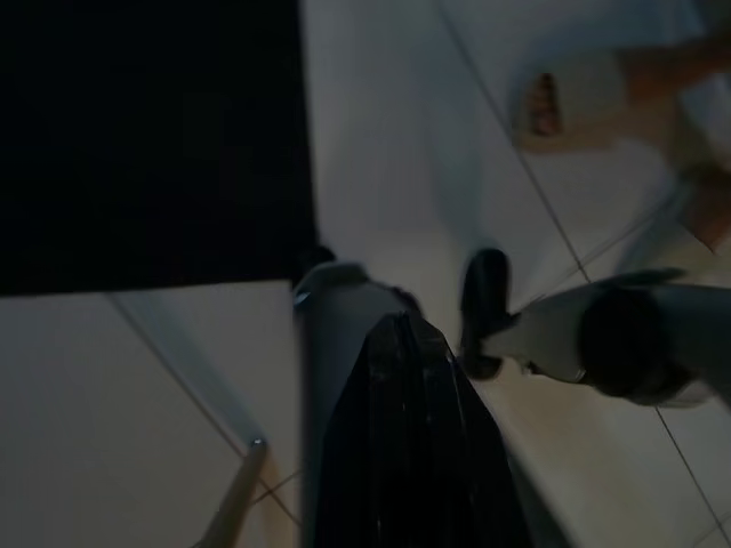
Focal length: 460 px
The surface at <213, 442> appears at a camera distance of 61.4 cm.
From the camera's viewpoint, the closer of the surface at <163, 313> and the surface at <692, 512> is the surface at <163, 313>.
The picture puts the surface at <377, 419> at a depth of 7.3 cm.
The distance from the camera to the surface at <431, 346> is 8.8 cm.
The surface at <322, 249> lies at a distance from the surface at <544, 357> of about 29.2 cm.
